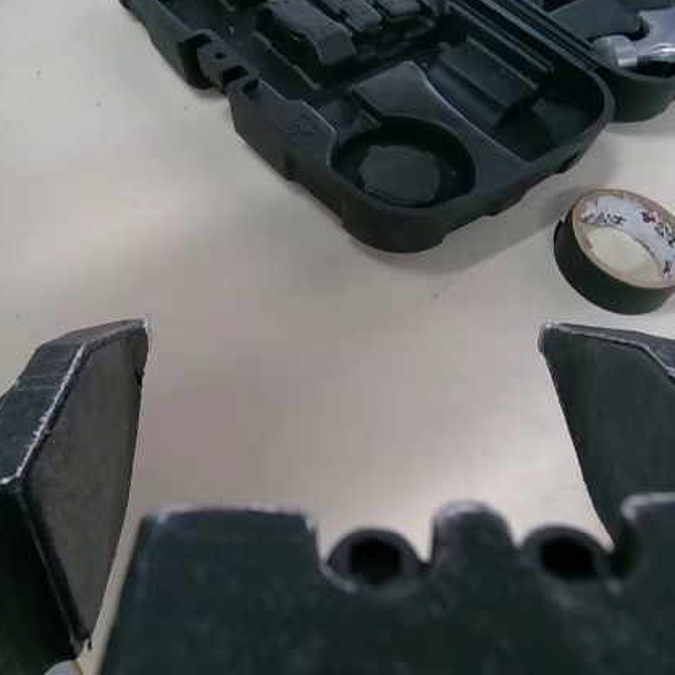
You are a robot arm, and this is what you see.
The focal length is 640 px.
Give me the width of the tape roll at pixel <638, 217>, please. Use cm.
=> 4.8 cm
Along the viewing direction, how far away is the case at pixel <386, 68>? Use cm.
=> 29.4 cm
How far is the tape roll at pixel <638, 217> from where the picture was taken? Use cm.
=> 24.4 cm
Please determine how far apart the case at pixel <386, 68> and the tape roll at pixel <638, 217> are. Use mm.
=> 130 mm
